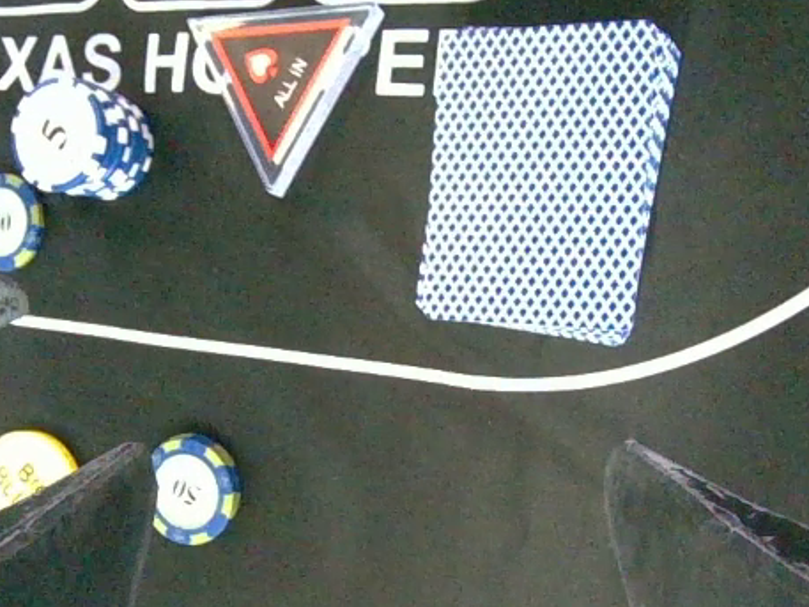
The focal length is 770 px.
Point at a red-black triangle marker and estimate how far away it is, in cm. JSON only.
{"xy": [287, 52], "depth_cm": 26.2}
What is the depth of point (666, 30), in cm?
23.1
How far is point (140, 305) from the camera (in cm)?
29.6
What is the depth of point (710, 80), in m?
0.23
